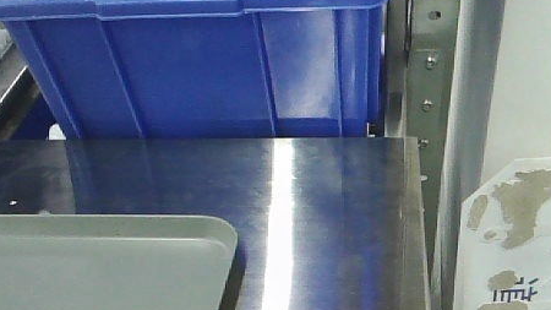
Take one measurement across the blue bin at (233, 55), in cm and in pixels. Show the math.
Actual size ≈ 31.2 cm
Edge pixels: (25, 55), (380, 55)
Size in pixels = 380 − 25 = 355 px
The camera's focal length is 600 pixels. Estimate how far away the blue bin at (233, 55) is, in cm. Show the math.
Depth = focal length × actual size ÷ size in pixels = 600 × 31.2 ÷ 355 = 52.7 cm
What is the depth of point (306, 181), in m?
0.516
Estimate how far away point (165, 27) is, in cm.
51.1
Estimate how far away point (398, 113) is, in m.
0.615
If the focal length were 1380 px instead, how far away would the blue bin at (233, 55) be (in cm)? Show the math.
Depth = focal length × actual size ÷ size in pixels = 1380 × 31.2 ÷ 355 = 121.3 cm
